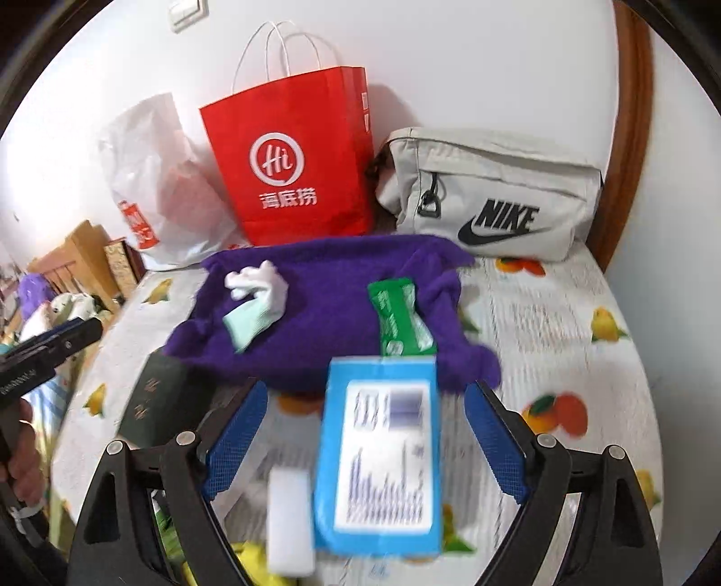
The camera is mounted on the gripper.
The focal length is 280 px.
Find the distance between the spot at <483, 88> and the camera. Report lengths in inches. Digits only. 12.4
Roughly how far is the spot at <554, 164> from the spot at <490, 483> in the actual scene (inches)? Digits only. 15.7
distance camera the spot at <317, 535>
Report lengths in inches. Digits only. 5.4
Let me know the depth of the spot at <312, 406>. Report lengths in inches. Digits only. 10.3
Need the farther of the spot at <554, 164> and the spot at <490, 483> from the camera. spot at <554, 164>
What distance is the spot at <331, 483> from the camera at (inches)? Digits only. 6.4
